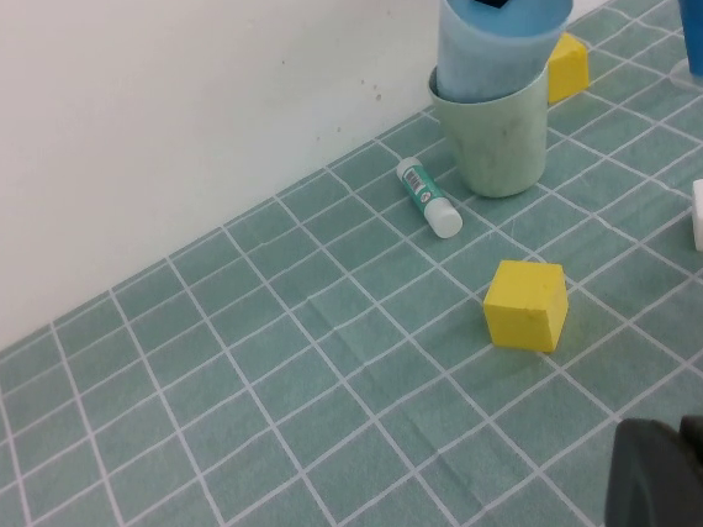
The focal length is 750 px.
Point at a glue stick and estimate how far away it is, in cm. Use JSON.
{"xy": [443, 216], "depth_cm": 49.8}
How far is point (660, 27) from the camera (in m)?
0.63
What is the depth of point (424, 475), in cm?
37.8
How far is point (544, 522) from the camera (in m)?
0.34
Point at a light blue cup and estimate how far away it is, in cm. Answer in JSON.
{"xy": [495, 49], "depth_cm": 43.7}
